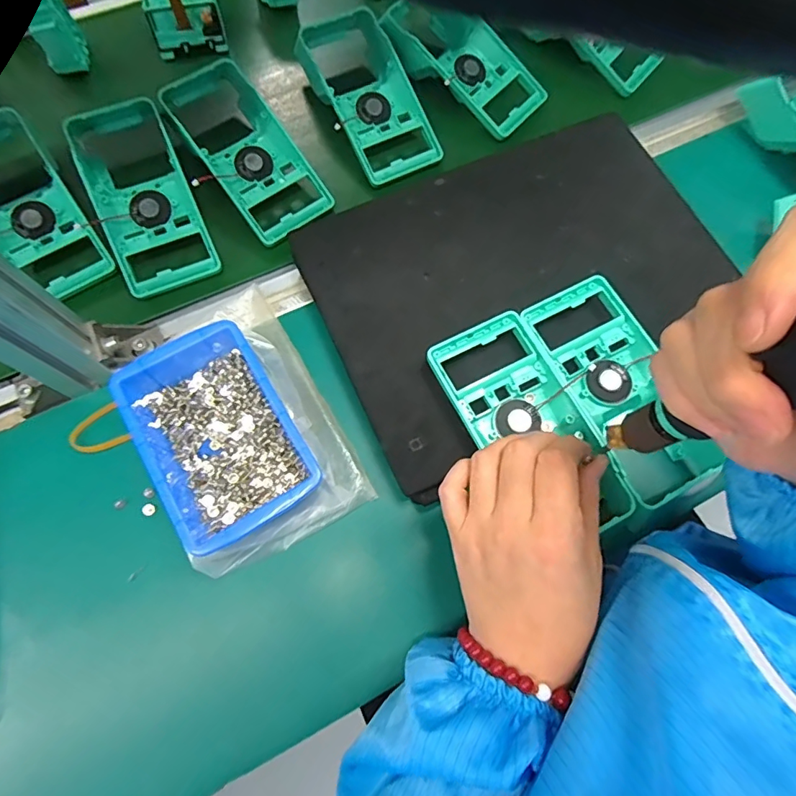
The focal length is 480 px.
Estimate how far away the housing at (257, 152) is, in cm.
45.5
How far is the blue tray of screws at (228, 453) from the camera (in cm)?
34.9
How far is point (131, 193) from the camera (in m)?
0.41
